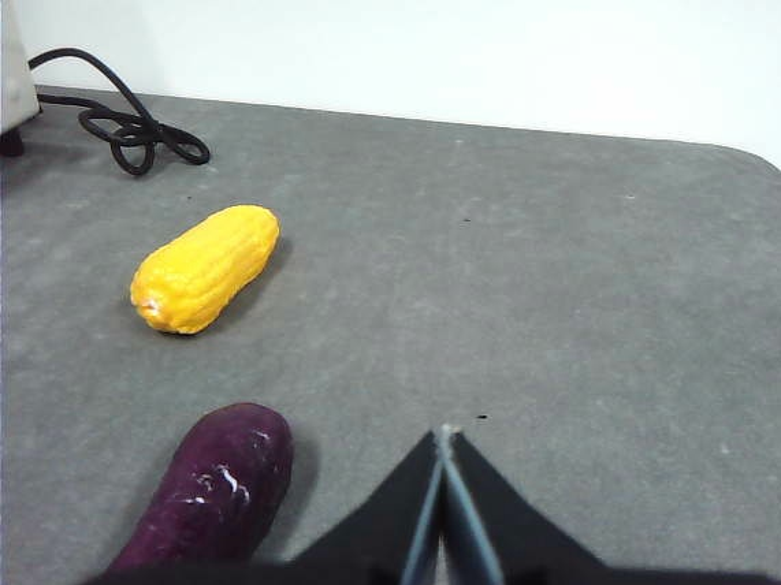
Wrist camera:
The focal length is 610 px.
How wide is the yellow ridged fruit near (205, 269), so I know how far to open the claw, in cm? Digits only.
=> 4.4
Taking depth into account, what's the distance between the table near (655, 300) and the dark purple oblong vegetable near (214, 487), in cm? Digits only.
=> 32.7
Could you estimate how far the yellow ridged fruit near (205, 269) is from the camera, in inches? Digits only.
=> 13.3
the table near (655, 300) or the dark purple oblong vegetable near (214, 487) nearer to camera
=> dark purple oblong vegetable
